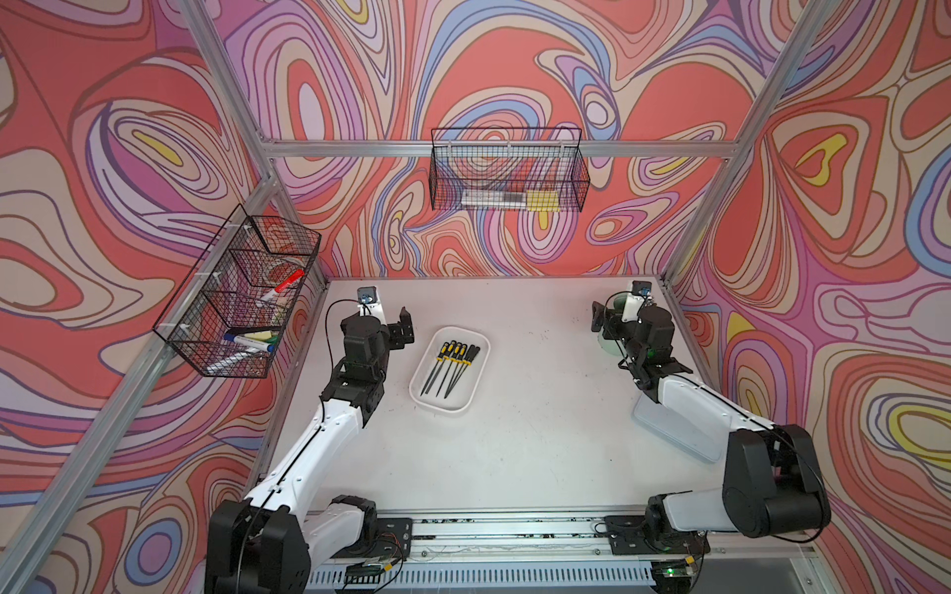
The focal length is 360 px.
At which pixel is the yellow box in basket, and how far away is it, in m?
(551, 199), 0.931 m
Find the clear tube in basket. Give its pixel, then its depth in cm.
(517, 199), 83.2 cm
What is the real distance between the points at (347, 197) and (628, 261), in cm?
92.1
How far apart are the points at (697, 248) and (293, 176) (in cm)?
119.4
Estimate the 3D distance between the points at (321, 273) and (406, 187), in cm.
44.3
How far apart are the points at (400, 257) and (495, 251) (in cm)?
31.8
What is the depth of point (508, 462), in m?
0.852
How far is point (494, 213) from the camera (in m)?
1.088
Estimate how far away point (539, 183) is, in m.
1.018
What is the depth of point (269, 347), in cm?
68.7
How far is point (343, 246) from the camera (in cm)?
116.2
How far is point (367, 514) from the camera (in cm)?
65.6
